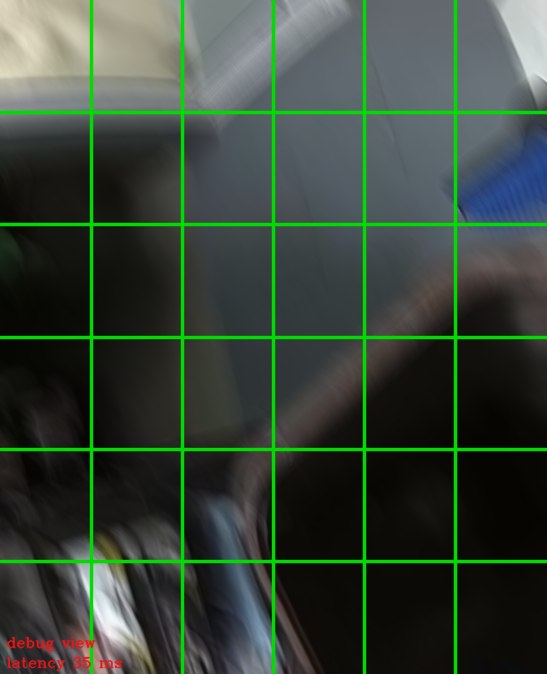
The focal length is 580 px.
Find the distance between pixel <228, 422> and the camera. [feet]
5.7 feet.

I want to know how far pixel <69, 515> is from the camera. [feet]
2.4 feet.

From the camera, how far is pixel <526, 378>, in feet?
1.5 feet.

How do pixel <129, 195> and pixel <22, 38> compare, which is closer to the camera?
Pixel <22, 38>.

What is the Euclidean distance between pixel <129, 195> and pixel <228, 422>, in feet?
3.3 feet.

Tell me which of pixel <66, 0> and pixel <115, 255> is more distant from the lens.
Pixel <115, 255>.

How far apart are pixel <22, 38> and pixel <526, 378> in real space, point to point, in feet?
4.7 feet.

